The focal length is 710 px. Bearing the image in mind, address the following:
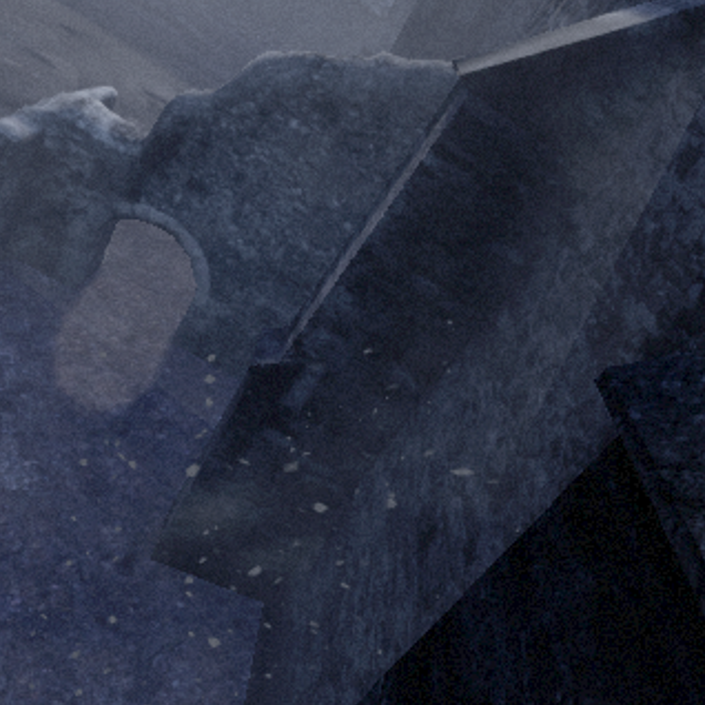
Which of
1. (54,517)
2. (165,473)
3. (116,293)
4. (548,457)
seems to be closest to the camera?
(548,457)

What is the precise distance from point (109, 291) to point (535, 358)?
688cm

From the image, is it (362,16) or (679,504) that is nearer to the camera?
(679,504)

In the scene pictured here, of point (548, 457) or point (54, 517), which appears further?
point (54, 517)

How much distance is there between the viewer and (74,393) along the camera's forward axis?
7657mm

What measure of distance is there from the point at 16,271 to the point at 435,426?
20.0ft

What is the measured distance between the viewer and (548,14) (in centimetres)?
772

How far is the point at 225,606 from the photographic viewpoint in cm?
641

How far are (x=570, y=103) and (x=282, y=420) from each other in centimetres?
307

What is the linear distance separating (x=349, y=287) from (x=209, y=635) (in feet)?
10.9

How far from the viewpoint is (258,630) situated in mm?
6373

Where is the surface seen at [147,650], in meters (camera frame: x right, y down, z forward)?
(-1.63, 2.42, 5.69)

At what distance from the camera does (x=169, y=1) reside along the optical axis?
24.3 metres

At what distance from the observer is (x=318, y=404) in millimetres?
5565

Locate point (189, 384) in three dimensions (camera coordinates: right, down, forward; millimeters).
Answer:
(-1923, 429, 8787)

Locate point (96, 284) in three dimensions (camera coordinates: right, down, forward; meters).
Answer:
(-3.19, -0.80, 9.45)

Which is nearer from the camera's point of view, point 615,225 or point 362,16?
point 615,225

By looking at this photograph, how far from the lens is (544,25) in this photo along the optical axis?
302 inches

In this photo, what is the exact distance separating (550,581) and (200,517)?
17.8ft

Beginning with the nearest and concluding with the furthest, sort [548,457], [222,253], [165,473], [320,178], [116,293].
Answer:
[548,457] → [165,473] → [320,178] → [222,253] → [116,293]

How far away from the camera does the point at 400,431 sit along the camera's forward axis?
552 cm

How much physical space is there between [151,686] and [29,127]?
5.79m

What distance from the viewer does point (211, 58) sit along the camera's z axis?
70.8 feet
